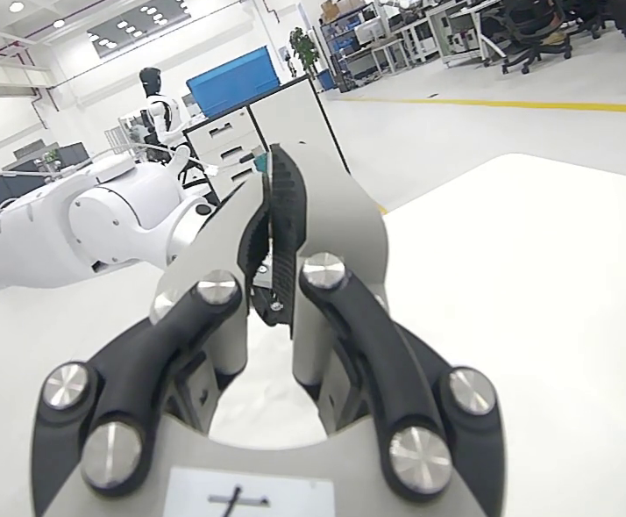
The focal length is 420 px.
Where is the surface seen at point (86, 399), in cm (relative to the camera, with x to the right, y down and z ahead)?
(-3.7, 2.4, 7.0)

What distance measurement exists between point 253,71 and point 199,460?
2.425m

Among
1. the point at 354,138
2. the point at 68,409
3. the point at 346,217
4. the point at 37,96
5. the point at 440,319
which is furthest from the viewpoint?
the point at 37,96

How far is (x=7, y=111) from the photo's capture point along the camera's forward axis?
5.043m

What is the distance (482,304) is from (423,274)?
8.9 cm

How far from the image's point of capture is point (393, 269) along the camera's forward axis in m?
0.520

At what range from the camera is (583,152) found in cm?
210.3

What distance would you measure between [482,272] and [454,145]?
2758 millimetres

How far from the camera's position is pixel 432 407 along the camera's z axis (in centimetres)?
7.2

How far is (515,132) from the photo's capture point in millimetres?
2689

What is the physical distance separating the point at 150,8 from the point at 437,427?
669.8 centimetres

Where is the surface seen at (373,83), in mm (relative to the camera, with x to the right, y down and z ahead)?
(974, -2595, 6072)

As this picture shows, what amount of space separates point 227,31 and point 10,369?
500.1 cm

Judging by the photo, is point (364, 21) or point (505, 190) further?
point (364, 21)

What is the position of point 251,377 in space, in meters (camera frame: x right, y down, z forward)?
(-0.062, 0.121, 0.462)

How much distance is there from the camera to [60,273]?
0.408 meters

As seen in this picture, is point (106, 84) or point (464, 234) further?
point (106, 84)

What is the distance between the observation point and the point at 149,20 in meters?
5.282

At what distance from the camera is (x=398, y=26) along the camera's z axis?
537.2 cm

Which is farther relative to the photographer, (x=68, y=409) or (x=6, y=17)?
(x=6, y=17)

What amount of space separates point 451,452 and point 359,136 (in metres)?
4.364

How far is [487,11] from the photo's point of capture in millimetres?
4026

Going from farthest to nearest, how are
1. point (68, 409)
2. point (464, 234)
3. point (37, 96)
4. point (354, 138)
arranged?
point (37, 96)
point (354, 138)
point (464, 234)
point (68, 409)
